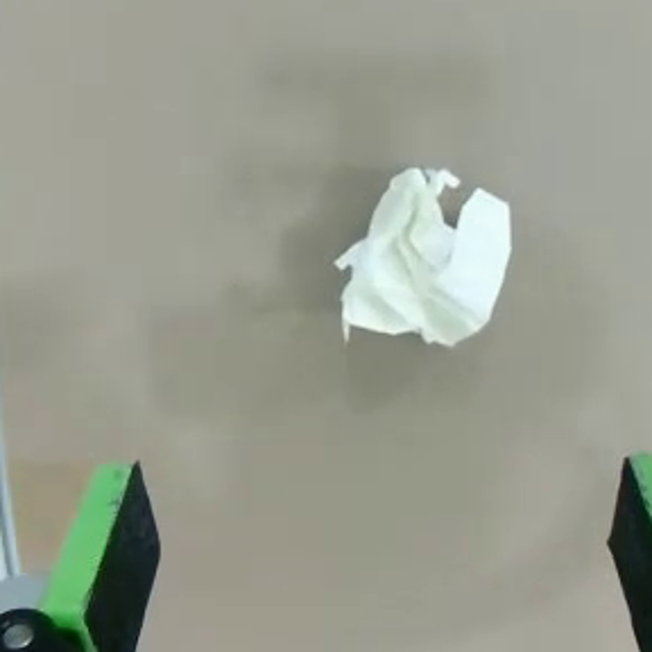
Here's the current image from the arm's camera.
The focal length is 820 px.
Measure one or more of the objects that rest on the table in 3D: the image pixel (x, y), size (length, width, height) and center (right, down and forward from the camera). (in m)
crumpled white paper: [413, 270]; [0.055, 0.050, 0.042]; [0.031, -0.023, 0.265] m

